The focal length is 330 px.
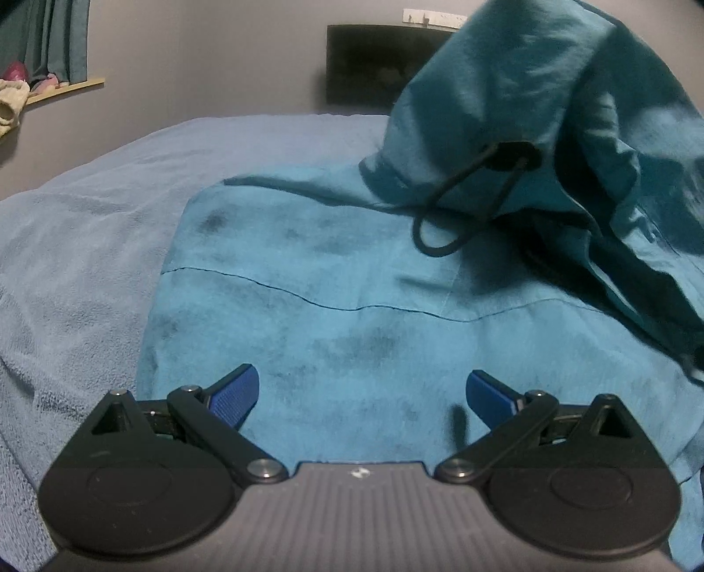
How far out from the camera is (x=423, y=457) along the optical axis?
128 millimetres

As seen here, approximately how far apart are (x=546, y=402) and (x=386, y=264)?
0.15 meters

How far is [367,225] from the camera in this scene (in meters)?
0.25

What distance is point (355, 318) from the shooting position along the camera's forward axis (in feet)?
0.61

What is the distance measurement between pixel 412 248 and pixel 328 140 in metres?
0.45

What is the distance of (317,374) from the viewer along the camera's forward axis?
158 mm

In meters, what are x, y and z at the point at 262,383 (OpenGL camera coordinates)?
(-0.048, -0.047, -0.149)

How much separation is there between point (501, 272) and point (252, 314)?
171 millimetres

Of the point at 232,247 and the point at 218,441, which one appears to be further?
the point at 232,247

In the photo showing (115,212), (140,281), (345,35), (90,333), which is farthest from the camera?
(345,35)

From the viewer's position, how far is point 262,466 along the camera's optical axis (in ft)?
0.19

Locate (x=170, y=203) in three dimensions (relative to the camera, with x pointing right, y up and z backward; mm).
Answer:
(-228, 100, -335)

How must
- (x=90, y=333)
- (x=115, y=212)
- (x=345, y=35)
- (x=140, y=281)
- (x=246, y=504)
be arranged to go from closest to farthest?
1. (x=246, y=504)
2. (x=90, y=333)
3. (x=140, y=281)
4. (x=115, y=212)
5. (x=345, y=35)

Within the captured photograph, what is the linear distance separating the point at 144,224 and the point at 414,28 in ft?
5.08

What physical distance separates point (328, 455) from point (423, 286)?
12.2 centimetres

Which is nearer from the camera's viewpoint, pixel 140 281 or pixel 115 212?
pixel 140 281

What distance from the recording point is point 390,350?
6.75 inches

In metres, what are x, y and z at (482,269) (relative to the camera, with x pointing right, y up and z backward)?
(0.087, 0.012, -0.223)

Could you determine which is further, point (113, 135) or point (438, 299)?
point (113, 135)

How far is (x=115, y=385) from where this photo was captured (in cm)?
14.4

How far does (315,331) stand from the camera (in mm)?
177

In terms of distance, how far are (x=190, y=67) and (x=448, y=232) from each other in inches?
90.02

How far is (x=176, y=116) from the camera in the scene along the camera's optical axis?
1728 millimetres
